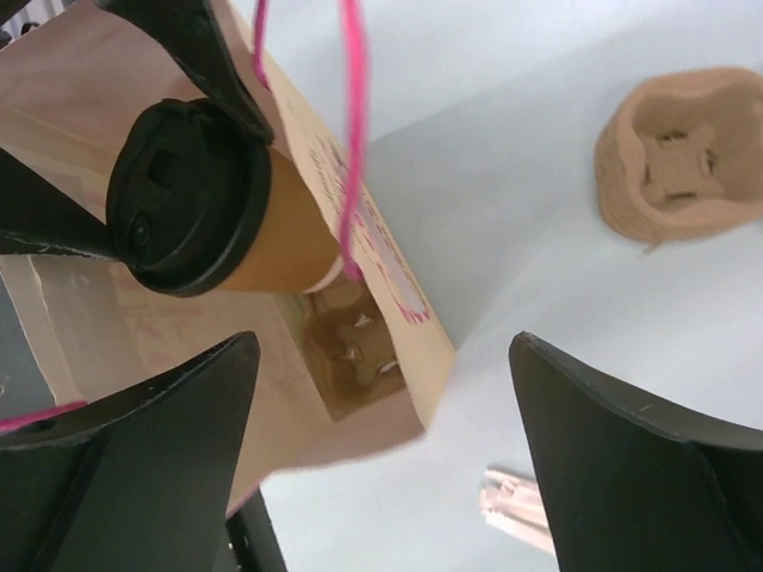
Where is the bag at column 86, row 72 left-right relative to the gripper fingers, and how far?
=> 5.6 inches left
Tool tip moves 5 inches along its heading. Still short of the black plastic lid afterwards? True or false?
=> False
From the jaws, how far left or right is the brown pulp cup carrier at column 680, row 149?
=> 8.6 inches right
In the approach direction, what's the distance between the fingertips and the bag?
=> About 5.5 inches
